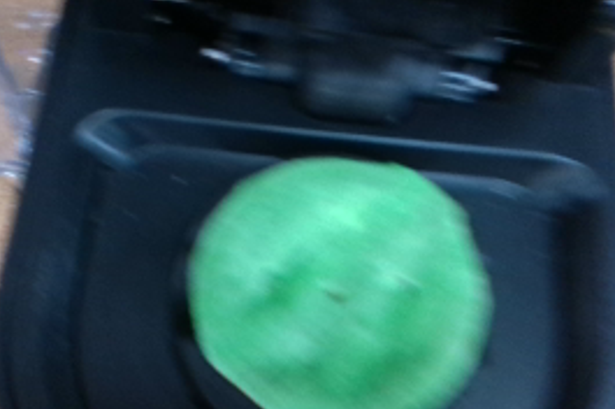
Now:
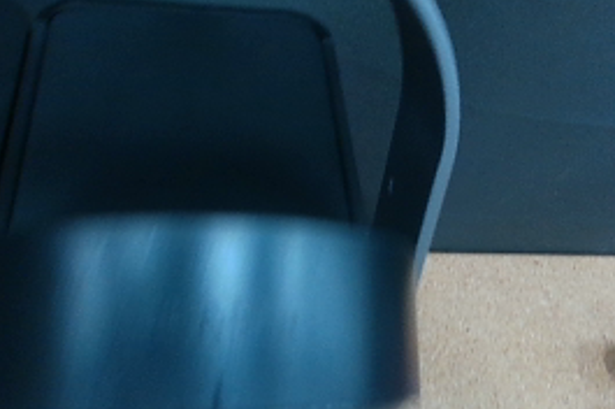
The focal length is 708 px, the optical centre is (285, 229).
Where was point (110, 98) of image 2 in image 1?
out of view
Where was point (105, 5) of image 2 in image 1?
out of view
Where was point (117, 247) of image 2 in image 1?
out of view
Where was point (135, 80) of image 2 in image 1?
out of view
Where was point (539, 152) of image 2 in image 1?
out of view
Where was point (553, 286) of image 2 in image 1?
out of view
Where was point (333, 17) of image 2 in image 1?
out of view
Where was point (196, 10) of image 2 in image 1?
out of view
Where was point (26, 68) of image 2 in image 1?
out of view
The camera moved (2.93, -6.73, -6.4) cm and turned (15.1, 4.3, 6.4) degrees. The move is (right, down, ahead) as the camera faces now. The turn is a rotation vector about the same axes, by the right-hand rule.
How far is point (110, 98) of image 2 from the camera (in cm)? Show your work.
Same point in image 1: out of view, so can't triangulate
Depth by eye: about 26.1 cm
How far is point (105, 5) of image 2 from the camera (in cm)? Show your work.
Same point in image 1: out of view, so can't triangulate
Depth by eye: about 29.1 cm
